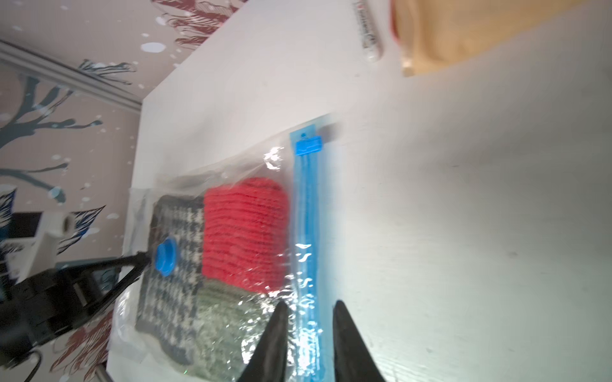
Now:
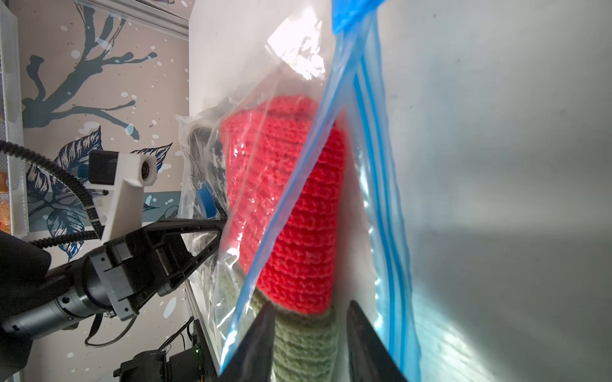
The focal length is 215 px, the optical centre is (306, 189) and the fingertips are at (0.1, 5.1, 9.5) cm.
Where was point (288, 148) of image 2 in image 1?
[266, 212]
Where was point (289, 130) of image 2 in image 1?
[267, 199]
